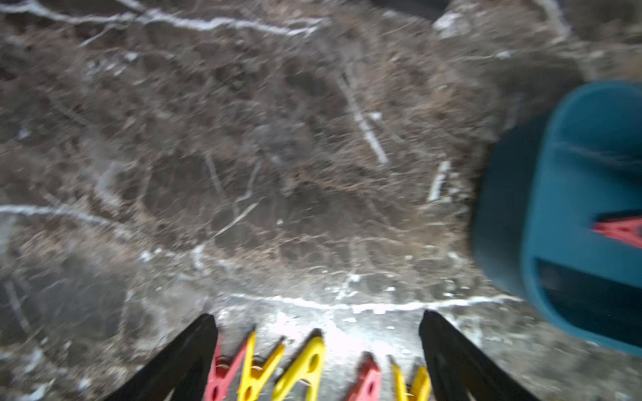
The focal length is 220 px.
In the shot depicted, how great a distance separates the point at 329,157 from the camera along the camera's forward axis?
0.20 meters

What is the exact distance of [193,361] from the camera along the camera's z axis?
0.08m

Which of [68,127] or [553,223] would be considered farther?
[553,223]

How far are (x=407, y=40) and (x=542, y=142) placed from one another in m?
0.14

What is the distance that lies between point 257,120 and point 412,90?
146mm

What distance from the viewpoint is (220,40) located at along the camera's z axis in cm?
20.1

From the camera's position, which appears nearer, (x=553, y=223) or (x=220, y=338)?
(x=220, y=338)

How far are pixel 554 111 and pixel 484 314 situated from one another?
16.6 centimetres

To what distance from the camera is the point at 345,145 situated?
0.674 feet

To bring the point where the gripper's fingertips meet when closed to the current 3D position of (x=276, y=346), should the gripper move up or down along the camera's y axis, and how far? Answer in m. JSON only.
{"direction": "down", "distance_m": 0.072}

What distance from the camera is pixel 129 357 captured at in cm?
18.5

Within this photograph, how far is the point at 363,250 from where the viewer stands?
0.664 feet

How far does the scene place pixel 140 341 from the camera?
186 millimetres

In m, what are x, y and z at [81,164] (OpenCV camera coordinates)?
(-0.197, -0.024, 0.189)

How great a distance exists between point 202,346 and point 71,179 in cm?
20.2

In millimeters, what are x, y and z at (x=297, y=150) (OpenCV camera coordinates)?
(-16, -37, 202)

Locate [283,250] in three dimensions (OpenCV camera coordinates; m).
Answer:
(-0.028, 0.046, 0.197)

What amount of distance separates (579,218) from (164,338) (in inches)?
15.36

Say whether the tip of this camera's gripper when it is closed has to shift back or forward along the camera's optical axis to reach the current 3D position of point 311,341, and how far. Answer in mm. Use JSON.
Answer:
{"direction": "forward", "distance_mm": 96}

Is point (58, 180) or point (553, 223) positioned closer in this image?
point (58, 180)

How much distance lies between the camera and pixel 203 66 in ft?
0.65

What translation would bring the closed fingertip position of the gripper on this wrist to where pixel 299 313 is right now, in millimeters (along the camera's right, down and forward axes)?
(-14, 47, 101)

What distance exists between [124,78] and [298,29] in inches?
6.20

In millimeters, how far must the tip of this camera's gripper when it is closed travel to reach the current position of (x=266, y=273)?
110

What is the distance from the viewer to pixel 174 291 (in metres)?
0.19
